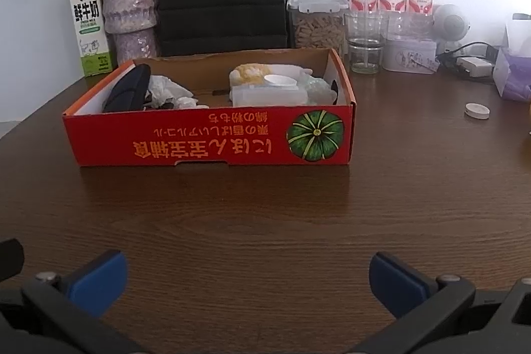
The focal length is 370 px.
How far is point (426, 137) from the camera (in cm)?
44.0
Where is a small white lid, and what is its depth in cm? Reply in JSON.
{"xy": [277, 80], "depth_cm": 44.9}
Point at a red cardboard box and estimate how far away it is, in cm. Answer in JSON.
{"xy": [221, 132], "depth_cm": 38.8}
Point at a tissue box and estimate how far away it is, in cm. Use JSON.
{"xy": [519, 78], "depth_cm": 51.3}
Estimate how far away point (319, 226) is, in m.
0.320
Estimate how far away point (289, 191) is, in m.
0.367
